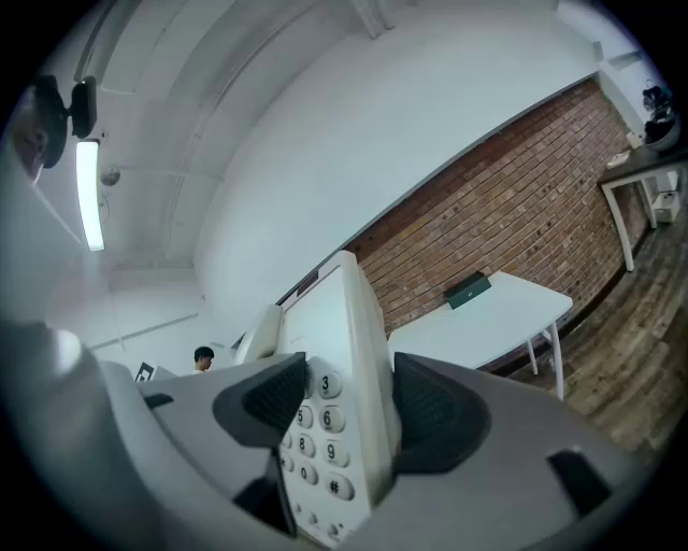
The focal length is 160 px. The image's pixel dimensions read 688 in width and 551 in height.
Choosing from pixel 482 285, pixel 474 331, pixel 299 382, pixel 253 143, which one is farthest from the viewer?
pixel 253 143

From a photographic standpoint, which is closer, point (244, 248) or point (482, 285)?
point (482, 285)

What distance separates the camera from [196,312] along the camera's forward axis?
6.543ft

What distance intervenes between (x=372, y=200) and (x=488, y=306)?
81.8 centimetres

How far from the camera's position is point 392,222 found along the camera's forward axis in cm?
100.1

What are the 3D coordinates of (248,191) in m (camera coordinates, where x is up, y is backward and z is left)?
(0.802, -1.295, 0.918)

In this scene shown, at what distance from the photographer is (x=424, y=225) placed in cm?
92.3

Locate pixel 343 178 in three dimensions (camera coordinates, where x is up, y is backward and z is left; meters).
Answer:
(0.617, -0.932, 0.018)

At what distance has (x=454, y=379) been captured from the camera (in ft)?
0.17

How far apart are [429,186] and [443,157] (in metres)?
0.20

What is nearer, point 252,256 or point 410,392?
point 410,392

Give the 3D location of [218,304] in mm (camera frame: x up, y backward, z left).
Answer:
(-387, -1906, 1774)

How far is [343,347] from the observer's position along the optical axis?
9.1 cm

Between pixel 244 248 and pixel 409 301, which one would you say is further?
pixel 244 248

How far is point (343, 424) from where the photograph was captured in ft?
0.22

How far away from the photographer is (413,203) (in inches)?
36.45

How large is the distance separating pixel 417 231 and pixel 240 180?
1714 mm

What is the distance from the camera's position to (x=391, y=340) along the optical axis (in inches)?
39.79

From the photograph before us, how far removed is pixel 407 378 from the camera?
7.4 centimetres

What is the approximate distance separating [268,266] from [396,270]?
1043mm

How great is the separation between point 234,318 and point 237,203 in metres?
1.34

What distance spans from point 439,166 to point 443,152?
0.09 meters

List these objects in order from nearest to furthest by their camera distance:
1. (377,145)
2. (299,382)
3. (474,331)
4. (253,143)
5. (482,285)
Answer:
(299,382), (474,331), (482,285), (377,145), (253,143)
